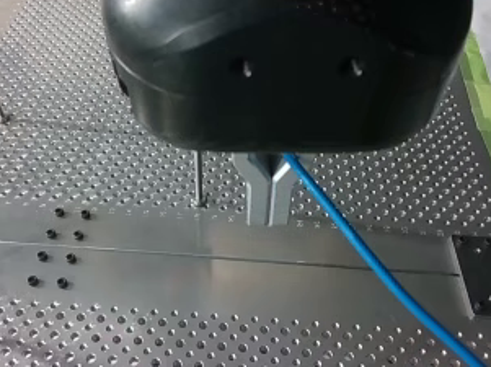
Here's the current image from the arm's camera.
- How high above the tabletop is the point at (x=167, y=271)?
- 0.000m
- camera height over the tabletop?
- 0.464m
